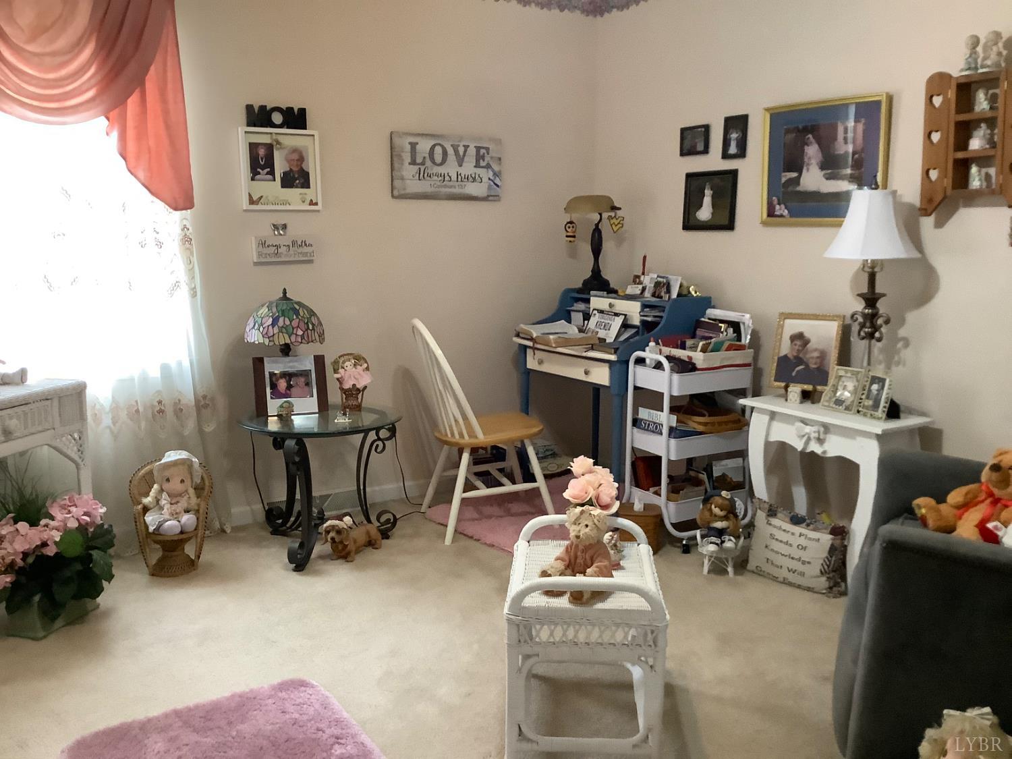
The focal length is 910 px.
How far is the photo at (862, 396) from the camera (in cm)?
317.9
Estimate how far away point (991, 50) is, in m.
2.660
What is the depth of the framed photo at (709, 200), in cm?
384.6
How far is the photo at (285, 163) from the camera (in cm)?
385.3
